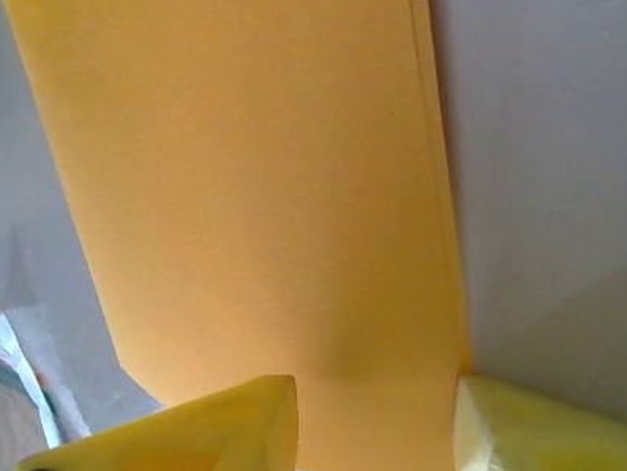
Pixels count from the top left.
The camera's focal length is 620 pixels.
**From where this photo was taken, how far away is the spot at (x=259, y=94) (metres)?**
I'd say 0.091 metres.

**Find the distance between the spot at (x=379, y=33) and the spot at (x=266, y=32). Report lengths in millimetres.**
Approximately 19 millimetres.

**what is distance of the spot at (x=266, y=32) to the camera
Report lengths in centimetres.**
Depth: 8.4 centimetres.

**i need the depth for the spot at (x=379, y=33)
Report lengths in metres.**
I'd estimate 0.072 metres.

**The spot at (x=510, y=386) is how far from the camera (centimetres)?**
Depth: 8.5 centimetres.

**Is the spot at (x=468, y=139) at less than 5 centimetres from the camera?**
no

